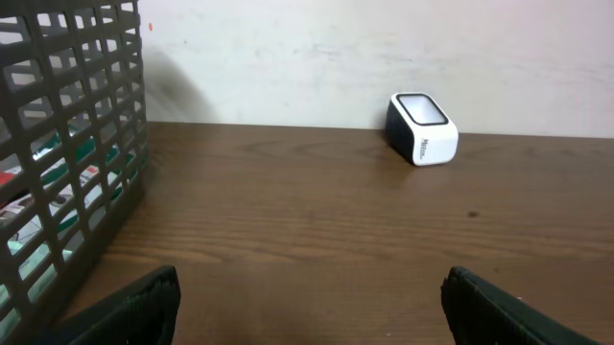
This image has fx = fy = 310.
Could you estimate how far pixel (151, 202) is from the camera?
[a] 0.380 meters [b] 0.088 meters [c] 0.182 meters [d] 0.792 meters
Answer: [a]
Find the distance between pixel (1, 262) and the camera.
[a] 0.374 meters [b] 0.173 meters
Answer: [b]
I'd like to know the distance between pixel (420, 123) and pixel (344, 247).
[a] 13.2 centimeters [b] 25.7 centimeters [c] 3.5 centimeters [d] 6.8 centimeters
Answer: [b]
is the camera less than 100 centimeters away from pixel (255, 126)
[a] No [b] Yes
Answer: [b]
